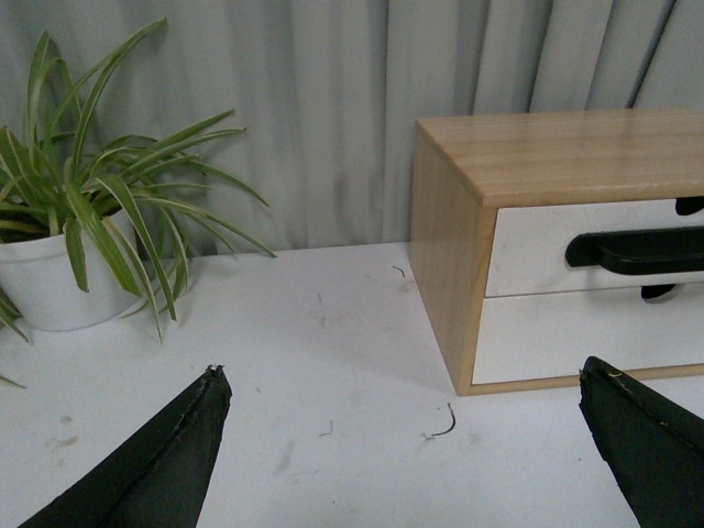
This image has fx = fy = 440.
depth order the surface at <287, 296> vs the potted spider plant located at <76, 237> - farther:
the surface at <287, 296>
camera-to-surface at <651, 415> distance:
79 mm
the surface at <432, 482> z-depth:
347 mm
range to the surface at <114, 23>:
485 mm
